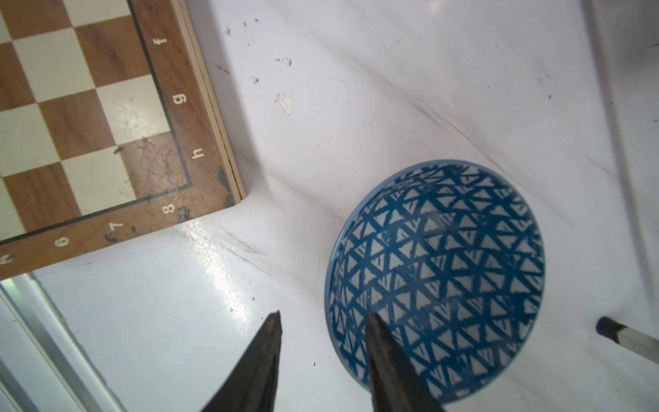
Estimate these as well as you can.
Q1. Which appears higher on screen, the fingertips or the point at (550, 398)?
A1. the fingertips

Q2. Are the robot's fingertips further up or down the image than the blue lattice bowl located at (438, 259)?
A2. down

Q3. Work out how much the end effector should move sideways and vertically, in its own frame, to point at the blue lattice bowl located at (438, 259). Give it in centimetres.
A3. 8.3 centimetres to the right / 2.1 centimetres down

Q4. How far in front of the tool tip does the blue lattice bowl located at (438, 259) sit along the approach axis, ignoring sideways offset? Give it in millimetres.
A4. 61 millimetres

